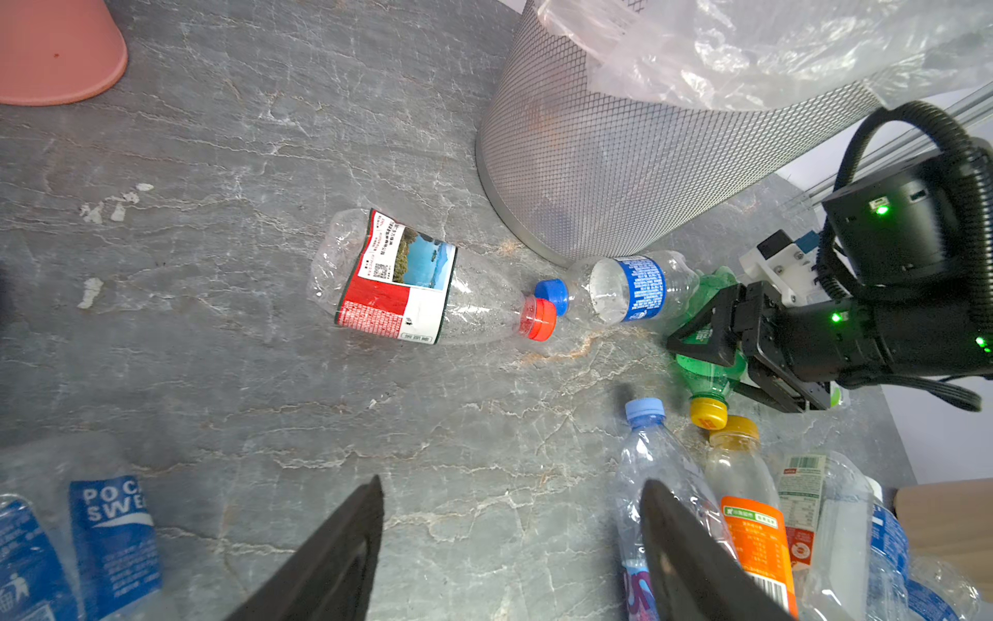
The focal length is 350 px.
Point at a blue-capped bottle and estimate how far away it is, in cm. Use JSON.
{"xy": [608, 292], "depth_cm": 30.8}
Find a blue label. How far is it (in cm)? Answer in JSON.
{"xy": [111, 520], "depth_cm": 14.1}
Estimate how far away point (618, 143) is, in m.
0.228
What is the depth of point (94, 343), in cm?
18.7
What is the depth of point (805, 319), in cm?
26.6
